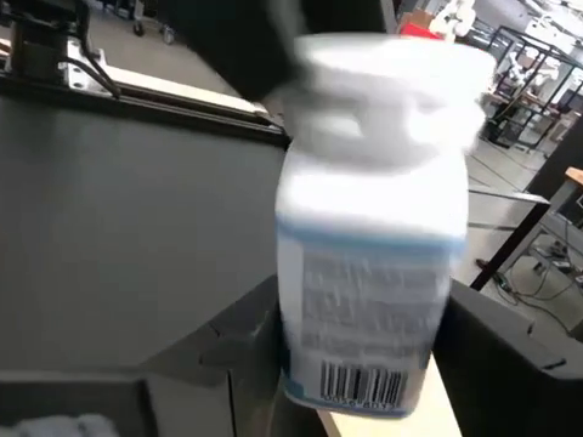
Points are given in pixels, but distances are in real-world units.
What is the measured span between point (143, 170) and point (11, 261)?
187 millimetres

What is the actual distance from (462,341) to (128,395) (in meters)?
0.067

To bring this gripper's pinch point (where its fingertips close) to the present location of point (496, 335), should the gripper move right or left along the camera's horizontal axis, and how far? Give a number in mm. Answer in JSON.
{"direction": "right", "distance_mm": 19}

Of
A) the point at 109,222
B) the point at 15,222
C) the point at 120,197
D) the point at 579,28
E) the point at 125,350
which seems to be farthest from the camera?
the point at 579,28

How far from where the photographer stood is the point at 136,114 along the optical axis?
0.561m

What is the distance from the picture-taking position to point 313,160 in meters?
0.071

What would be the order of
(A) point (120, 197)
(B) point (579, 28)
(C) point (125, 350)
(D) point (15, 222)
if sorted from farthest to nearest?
(B) point (579, 28) → (A) point (120, 197) → (D) point (15, 222) → (C) point (125, 350)

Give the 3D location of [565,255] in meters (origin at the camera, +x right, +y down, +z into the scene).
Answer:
(2.017, 0.272, 2.759)

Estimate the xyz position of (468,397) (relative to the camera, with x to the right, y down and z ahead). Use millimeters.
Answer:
(36, 37, 78)

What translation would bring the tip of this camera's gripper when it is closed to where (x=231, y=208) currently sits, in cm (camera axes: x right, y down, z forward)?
(-8.6, -3.1, 35.6)

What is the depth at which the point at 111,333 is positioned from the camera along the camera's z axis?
28.0 centimetres

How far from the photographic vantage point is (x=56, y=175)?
396 millimetres

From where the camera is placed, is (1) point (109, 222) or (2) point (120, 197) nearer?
(1) point (109, 222)

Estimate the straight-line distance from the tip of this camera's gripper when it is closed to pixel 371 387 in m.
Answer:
0.029

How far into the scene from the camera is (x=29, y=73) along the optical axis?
1.627 feet

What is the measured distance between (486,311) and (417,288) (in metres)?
0.018

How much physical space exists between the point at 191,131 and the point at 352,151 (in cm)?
56.1

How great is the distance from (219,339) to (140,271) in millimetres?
291

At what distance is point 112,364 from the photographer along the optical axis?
26.2 cm

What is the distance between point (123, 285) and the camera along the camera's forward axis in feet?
1.041

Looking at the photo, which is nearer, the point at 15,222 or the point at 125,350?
the point at 125,350

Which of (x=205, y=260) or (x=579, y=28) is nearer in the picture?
(x=205, y=260)

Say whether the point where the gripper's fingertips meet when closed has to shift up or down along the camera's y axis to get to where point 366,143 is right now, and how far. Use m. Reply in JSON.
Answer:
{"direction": "up", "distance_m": 0.032}

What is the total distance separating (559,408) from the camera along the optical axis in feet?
0.171

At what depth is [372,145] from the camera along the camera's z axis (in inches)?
2.62

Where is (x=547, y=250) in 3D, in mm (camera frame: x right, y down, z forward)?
(1928, 241, 2837)
